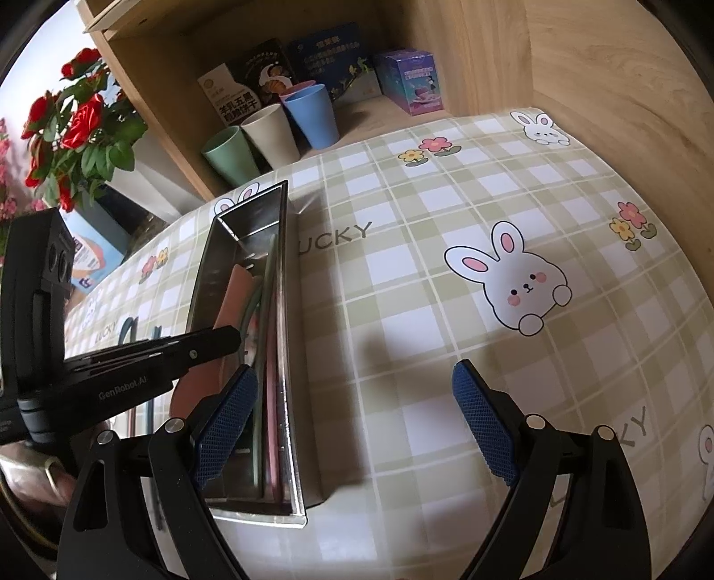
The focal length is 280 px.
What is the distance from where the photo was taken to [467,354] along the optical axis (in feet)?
0.52

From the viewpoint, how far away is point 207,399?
0.08 metres

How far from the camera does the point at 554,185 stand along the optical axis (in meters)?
0.21

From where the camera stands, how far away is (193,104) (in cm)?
32.9

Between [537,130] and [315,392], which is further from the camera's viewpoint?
[537,130]

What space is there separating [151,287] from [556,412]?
0.47 meters

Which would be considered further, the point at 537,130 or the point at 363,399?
the point at 537,130

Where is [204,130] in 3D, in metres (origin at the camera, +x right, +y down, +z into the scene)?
(-0.255, -0.286, 0.360)

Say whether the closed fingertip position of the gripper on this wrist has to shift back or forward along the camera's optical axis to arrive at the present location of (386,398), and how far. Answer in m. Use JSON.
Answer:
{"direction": "forward", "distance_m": 0.030}

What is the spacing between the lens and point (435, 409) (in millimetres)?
147

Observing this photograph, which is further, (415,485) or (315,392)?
(315,392)

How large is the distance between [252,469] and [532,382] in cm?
19.2

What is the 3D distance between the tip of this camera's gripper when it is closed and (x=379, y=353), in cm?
5.1

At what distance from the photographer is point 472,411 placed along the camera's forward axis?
0.09 m

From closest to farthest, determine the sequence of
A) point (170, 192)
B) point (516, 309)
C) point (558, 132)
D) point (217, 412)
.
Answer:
point (217, 412), point (516, 309), point (558, 132), point (170, 192)

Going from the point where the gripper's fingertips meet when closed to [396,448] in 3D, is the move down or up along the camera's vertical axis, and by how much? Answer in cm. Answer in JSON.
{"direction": "down", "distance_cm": 5.1}

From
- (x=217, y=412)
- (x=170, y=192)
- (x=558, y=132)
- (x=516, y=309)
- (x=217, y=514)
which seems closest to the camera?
(x=217, y=412)

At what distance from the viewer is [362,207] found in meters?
0.26

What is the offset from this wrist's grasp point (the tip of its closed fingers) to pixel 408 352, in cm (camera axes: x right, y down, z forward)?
(3.5, -0.1, 4.3)

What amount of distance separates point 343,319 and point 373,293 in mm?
29

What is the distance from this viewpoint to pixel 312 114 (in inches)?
14.18

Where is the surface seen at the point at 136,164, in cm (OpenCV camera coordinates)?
(-32.1, -19.6, 27.9)

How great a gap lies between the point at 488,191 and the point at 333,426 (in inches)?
9.52

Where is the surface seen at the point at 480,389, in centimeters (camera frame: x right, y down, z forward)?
(4.6, 3.3, 8.7)

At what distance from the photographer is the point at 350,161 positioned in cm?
32.2

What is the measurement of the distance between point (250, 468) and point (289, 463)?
0.07m

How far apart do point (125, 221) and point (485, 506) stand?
849 millimetres
